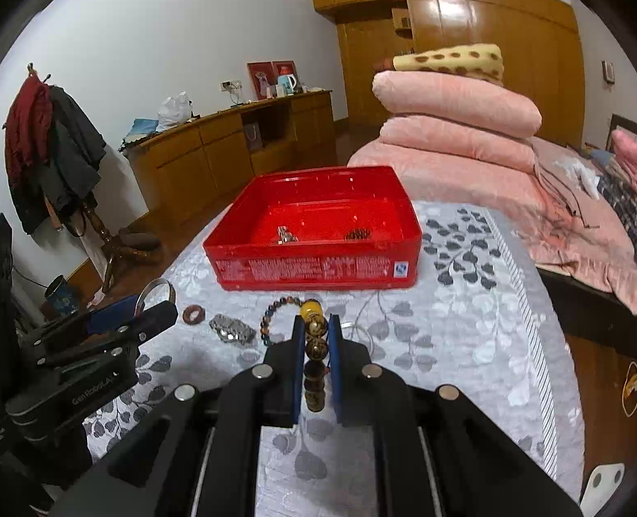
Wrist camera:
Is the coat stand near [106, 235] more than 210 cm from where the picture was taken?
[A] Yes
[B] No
B
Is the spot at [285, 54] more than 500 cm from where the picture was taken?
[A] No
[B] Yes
A
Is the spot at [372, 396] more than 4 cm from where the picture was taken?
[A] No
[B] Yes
B
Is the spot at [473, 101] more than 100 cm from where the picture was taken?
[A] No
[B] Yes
A
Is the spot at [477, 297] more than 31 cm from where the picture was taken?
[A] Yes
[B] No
B
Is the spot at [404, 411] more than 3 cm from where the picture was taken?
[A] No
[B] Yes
B
